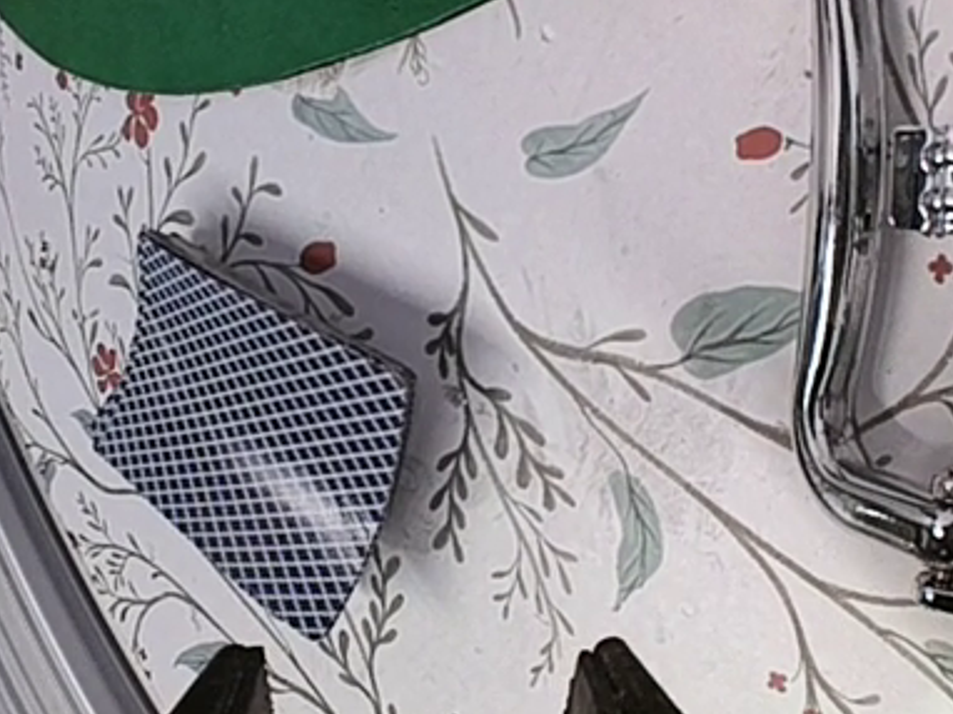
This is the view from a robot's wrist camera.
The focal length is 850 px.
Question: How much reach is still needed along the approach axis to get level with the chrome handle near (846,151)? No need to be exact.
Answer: 5 centimetres.

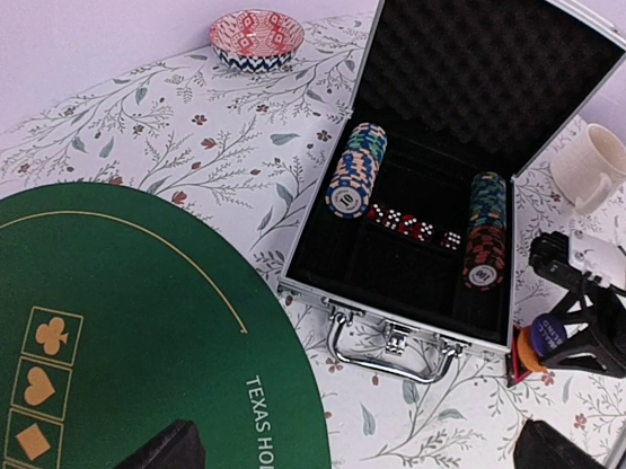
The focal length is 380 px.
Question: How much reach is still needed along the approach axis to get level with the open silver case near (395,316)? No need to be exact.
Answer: 18 centimetres.

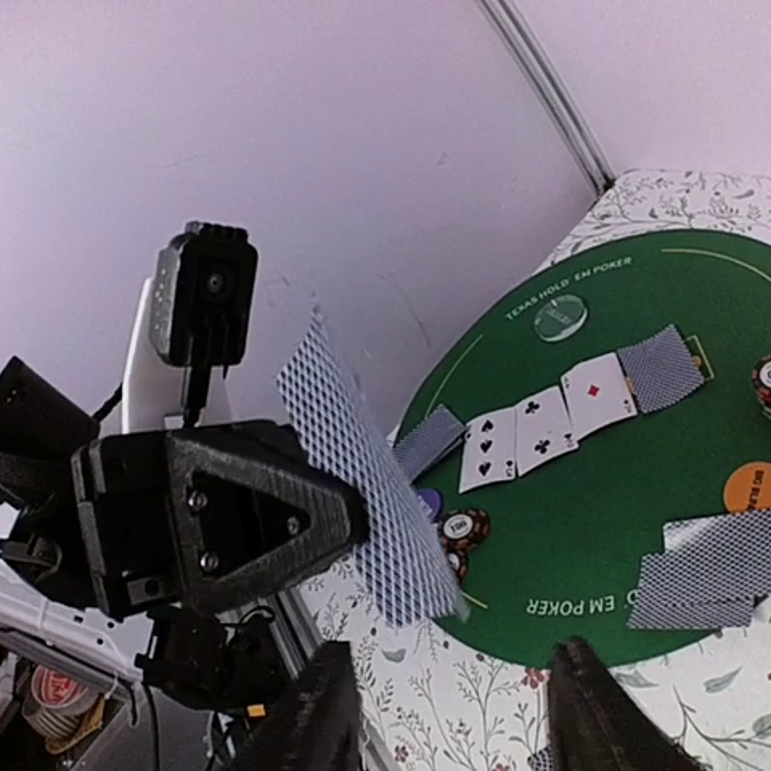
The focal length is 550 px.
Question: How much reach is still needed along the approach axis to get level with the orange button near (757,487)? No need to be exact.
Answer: 22 centimetres.

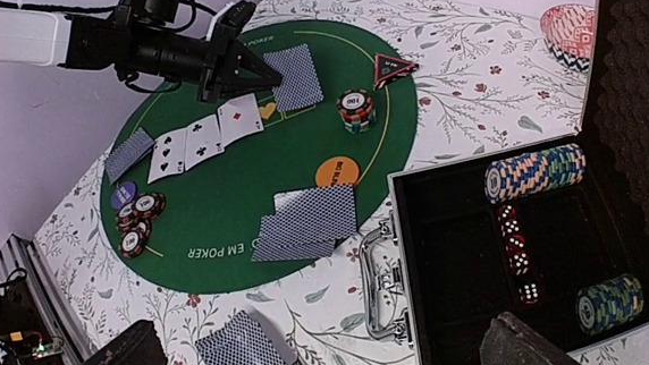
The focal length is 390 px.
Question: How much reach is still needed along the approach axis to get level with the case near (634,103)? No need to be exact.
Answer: 16 centimetres.

